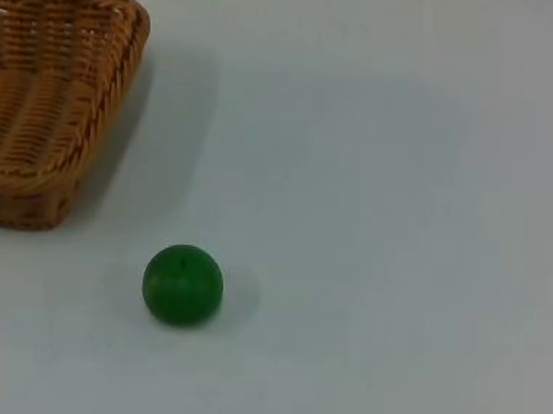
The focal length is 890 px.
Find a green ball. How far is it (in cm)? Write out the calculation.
Position in the image: (181, 284)
Opposite edges: (182, 245), (182, 325)
Size in the image = 325 - 245 = 80 px
Real size ≈ 4.2 cm
Depth = focal length × real size / size in the image = 890 × 4.2 / 80 = 46.7 cm
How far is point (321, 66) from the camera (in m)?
0.621
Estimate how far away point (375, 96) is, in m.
0.595
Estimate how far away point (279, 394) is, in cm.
44.7
